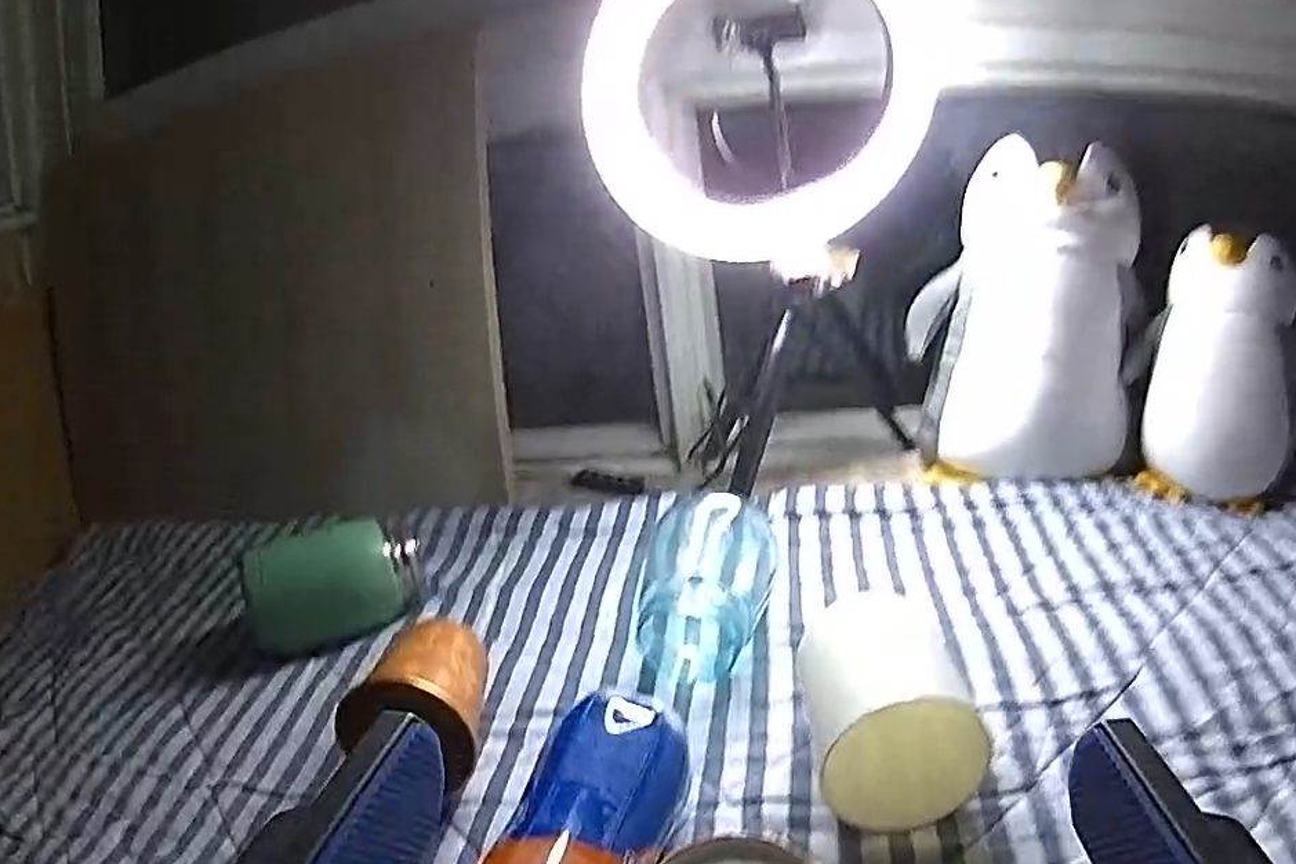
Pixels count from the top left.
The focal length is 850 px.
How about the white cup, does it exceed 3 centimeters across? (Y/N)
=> Y
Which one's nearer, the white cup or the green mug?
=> the white cup
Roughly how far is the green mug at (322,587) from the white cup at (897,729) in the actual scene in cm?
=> 38.7 centimeters
